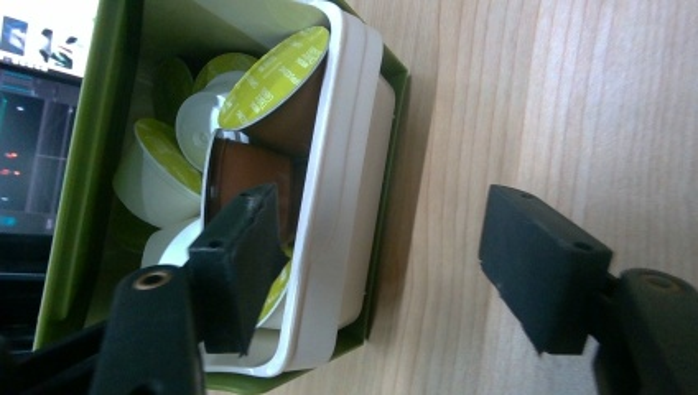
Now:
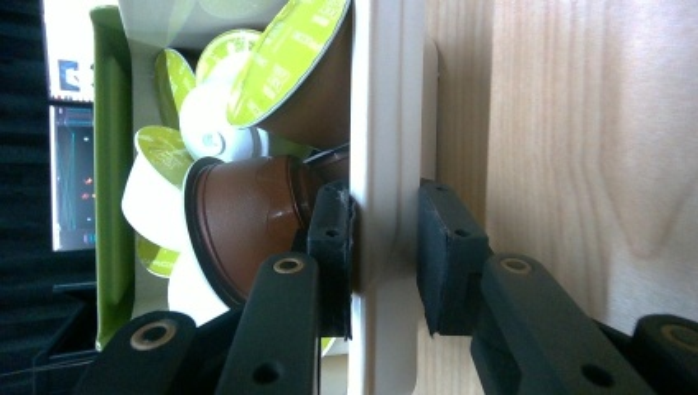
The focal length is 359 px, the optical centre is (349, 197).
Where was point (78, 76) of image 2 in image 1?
[24, 39]
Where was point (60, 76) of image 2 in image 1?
[2, 34]
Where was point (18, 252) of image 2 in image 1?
out of view
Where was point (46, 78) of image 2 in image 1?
out of view
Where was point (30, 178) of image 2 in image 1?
out of view
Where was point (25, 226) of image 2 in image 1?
out of view
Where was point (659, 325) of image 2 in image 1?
on the gripper
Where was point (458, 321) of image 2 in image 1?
on the gripper
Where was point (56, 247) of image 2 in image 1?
out of view
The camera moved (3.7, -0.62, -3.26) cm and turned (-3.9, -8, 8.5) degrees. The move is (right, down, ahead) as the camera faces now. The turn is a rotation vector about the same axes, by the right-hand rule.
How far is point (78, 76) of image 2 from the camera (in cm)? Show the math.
In image 1: (24, 39)
Lens distortion: small
Corrected for the turn = (24, 39) rotated by (3.9, 8, -8.5) degrees = (80, 71)
Shift in y = 71 - 76 = -5 px, too small to triangulate
Depth by eye ≈ 147.7 cm
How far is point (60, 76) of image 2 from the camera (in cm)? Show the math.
In image 1: (2, 34)
Lens distortion: small
Corrected for the turn = (2, 34) rotated by (3.9, 8, -8.5) degrees = (61, 70)
Shift in y = 70 - 76 = -6 px, too small to triangulate
Depth by eye ≈ 146.5 cm
